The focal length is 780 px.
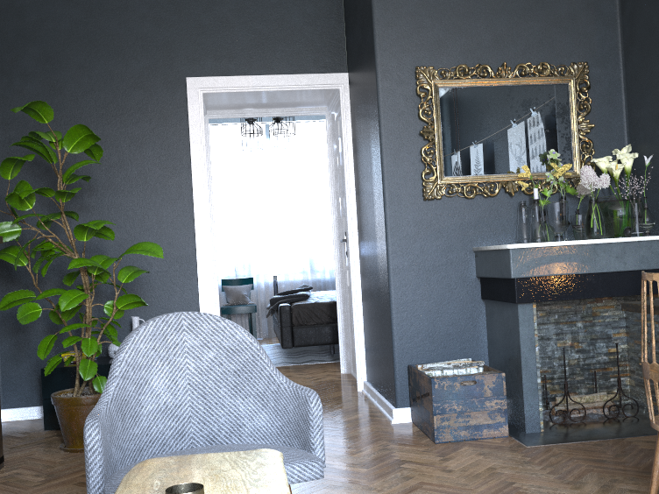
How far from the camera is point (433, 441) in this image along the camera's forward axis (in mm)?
3895

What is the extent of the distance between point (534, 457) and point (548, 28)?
252 cm

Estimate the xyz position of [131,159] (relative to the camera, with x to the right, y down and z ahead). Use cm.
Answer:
(-137, -60, 541)

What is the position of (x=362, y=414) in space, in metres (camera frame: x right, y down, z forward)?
(0.20, 1.02, 4.70)

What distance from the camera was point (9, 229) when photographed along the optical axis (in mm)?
4274

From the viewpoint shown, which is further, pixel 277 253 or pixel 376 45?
pixel 277 253

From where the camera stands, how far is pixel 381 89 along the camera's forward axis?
14.6 feet

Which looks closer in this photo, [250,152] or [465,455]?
[465,455]

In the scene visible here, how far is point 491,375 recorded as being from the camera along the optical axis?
3.88 meters

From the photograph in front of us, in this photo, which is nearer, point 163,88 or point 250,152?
point 163,88

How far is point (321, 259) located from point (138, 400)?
25.7 feet

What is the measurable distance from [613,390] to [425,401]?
50.4 inches

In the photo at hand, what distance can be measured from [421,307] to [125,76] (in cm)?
265

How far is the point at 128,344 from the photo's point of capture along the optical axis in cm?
226

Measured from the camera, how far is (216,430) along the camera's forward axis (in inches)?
93.0

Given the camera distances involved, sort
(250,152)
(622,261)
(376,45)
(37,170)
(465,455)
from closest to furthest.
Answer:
(465,455) → (622,261) → (376,45) → (37,170) → (250,152)

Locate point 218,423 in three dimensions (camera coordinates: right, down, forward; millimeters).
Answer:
(-336, 536, 2364)

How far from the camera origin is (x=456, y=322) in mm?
4470

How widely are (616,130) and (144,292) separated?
3.26m

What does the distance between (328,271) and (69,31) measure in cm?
533

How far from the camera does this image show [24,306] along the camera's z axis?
4261 millimetres

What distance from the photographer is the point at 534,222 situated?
433 cm

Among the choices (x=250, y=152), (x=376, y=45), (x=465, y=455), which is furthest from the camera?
(x=250, y=152)
